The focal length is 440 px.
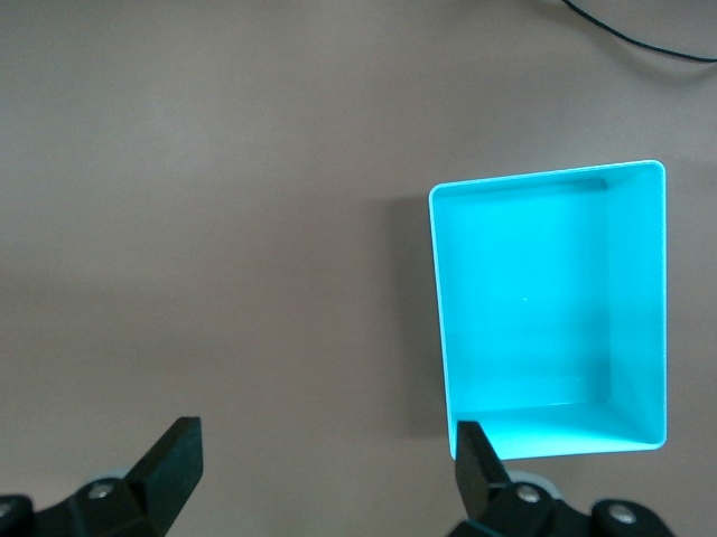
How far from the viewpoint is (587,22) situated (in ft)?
1.684

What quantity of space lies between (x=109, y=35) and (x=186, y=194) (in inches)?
8.59

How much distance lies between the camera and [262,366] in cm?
60.3

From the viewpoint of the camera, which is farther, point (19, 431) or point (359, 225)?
point (19, 431)

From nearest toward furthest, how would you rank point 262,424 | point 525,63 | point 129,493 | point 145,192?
point 129,493 → point 525,63 → point 145,192 → point 262,424

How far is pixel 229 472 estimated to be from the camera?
2.073ft

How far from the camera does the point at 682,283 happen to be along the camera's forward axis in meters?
0.556

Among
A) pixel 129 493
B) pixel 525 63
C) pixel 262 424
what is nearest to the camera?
pixel 129 493

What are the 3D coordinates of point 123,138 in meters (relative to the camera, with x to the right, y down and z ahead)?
(-0.311, -0.173, 0.563)

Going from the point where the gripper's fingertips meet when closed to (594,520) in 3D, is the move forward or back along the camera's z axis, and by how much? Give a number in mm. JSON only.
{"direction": "back", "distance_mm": 68}

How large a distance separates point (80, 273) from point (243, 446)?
0.335 m

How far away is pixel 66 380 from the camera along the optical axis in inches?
24.49

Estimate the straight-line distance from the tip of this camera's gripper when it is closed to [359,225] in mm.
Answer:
418

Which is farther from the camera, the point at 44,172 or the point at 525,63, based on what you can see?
the point at 44,172

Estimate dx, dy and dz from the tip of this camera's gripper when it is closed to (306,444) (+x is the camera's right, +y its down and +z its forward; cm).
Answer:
(-6.7, 19.0, 45.5)

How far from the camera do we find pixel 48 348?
2.018ft

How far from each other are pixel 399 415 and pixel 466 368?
0.115 meters

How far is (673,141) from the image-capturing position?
0.529 meters

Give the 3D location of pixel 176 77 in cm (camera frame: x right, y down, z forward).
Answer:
(-23.5, -24.6, 54.7)

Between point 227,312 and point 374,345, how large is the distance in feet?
0.674

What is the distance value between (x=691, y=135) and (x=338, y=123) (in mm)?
435

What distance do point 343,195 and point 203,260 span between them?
20.8cm

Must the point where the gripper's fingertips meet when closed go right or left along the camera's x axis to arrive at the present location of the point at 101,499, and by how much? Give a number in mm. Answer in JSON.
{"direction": "left", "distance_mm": 51}

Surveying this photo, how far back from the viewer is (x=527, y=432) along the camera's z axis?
539 mm

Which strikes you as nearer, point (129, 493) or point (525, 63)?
point (129, 493)

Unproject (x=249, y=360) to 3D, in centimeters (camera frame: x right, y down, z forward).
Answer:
(-15.6, 12.6, 60.3)

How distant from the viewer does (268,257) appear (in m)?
0.578
